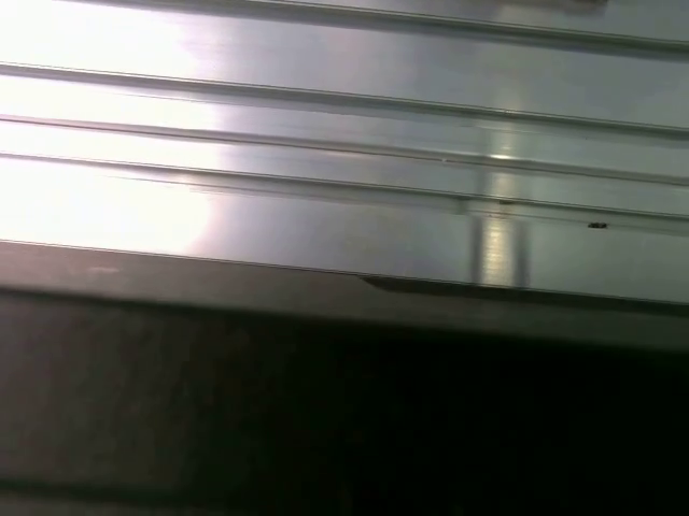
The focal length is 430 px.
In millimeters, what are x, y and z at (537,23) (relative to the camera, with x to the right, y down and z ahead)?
(90, -110, 194)

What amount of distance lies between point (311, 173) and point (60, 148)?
11.7 centimetres

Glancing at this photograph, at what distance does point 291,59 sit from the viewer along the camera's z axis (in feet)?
0.637

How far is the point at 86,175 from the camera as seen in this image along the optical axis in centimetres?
19.7

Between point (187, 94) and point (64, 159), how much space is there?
6.5cm

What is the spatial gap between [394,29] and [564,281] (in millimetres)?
141

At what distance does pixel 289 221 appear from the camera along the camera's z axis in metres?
0.198

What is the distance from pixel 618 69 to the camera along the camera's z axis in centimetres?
19.6

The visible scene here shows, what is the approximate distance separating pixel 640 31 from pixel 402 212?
0.137 m

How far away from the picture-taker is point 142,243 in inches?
7.85

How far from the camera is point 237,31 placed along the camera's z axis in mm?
194

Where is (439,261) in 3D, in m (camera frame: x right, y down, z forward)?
(0.046, 0.000, 0.200)

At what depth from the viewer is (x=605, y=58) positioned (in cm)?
19.5

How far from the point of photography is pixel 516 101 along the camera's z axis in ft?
0.641

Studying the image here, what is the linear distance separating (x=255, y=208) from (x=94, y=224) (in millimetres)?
76

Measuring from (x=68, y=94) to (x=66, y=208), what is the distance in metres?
0.053

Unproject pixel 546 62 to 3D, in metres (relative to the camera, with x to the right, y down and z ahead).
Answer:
(0.094, -0.092, 0.195)

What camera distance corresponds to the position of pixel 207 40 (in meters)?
0.194
